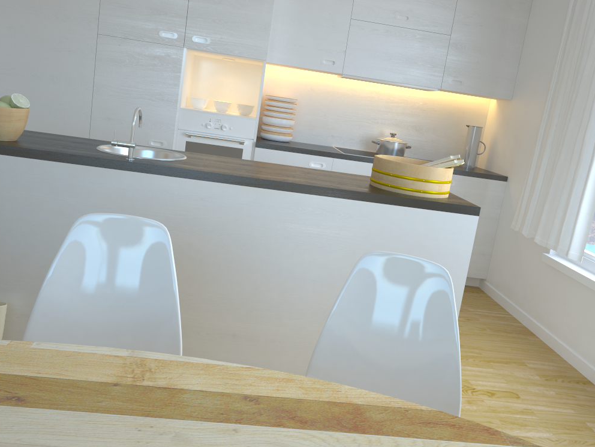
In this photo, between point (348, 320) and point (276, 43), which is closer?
point (348, 320)

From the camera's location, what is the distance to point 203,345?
92.6 inches

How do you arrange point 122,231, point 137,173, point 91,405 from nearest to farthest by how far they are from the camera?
point 91,405
point 122,231
point 137,173

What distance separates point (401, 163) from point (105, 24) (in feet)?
8.22

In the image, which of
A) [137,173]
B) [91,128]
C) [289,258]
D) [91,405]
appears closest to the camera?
[91,405]

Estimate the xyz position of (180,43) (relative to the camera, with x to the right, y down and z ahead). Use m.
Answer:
(-0.84, -1.29, 3.74)

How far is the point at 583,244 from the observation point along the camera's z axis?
3.11m

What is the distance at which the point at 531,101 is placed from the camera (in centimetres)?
393

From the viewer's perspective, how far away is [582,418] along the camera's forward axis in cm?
260

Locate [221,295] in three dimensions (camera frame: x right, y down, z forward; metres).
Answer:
(-0.33, 0.31, 2.31)

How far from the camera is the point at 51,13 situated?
3.62 meters

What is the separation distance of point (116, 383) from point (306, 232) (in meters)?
1.35

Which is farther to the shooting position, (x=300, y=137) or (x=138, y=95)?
(x=300, y=137)

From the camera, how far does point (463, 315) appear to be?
3753mm

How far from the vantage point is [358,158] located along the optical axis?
4041 mm

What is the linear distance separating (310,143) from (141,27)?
165 centimetres

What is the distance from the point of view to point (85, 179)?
214cm

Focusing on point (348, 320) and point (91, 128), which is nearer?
point (348, 320)

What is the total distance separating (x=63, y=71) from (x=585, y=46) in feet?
11.4

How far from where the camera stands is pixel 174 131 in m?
3.89

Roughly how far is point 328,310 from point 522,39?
9.94ft

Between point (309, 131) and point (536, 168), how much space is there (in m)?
1.84

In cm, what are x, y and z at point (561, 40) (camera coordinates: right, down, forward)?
(177, -122, 348)
